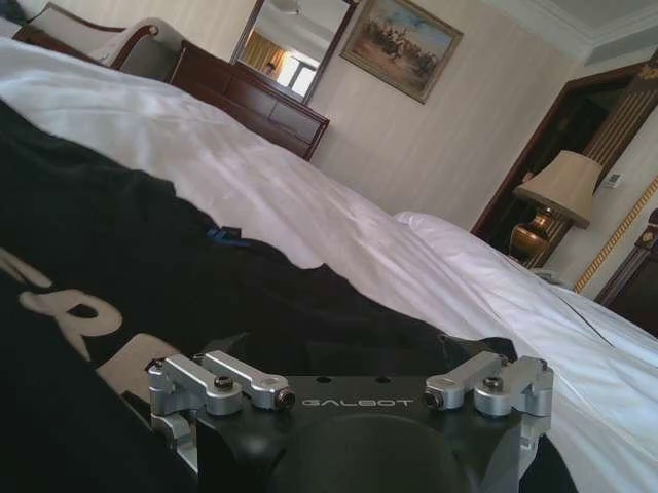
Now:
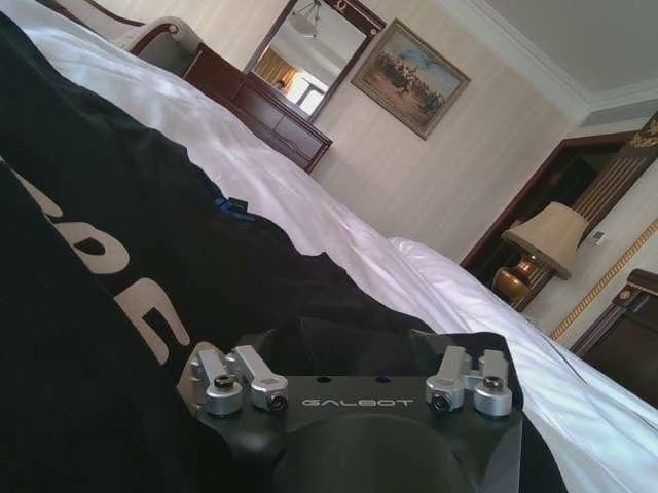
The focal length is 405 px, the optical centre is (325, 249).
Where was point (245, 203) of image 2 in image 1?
[238, 229]
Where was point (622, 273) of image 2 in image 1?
[642, 215]
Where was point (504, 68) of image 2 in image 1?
[497, 16]
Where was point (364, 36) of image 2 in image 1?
[347, 5]
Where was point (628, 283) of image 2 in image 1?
[650, 225]
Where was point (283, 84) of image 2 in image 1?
[272, 67]
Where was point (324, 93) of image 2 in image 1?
[315, 70]
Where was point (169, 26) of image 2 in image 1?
[149, 28]
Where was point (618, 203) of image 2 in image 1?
[632, 142]
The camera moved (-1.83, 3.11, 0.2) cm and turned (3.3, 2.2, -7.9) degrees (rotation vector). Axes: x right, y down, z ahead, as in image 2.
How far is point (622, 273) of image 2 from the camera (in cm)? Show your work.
In image 1: (642, 215)
Lens distortion: small
Corrected for the turn = (642, 215) rotated by (-3.3, -2.2, 7.9) degrees = (618, 280)
Parallax in y = 280 - 273 = 7 px, too small to triangulate
Depth by eye ≈ 201.5 cm
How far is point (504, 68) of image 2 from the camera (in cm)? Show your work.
In image 1: (497, 16)
Lens distortion: small
Corrected for the turn = (497, 16) rotated by (-3.3, -2.2, 7.9) degrees = (502, 73)
Parallax in y = 73 - 68 = 5 px, too small to triangulate
Depth by eye ≈ 334.6 cm
